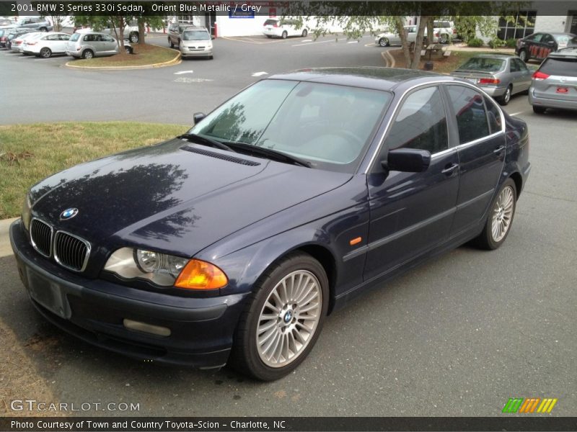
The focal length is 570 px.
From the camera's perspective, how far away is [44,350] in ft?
11.4

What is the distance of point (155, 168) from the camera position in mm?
3836

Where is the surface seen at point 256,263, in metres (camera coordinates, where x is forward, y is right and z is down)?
(3.04, -0.17, 0.25)

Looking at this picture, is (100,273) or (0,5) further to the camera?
(0,5)

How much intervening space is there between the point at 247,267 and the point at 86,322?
0.92 metres

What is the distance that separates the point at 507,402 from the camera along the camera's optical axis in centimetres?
330

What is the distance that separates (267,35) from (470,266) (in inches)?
1868

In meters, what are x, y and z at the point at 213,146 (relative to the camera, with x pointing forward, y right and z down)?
(4.28, -0.57, -0.52)

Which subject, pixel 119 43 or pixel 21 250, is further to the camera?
pixel 119 43

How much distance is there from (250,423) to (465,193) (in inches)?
107

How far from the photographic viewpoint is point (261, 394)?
322 cm

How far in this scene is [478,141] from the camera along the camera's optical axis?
194 inches

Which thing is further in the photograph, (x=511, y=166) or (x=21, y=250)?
(x=511, y=166)

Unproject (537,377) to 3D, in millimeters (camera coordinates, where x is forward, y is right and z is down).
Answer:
(3547, 1549, 1007)

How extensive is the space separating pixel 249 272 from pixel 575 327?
8.75 ft

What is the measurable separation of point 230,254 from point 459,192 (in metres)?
2.41

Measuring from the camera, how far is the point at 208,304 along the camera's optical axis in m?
2.90

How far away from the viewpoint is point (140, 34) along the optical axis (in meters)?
36.1

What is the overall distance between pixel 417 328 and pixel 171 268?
197cm

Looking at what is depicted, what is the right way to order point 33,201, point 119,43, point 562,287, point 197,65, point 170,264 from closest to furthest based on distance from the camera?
point 170,264 → point 33,201 → point 562,287 → point 197,65 → point 119,43

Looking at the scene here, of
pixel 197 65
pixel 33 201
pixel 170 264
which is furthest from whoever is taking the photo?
pixel 197 65

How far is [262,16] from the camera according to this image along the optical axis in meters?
53.6

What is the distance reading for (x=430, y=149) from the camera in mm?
4355
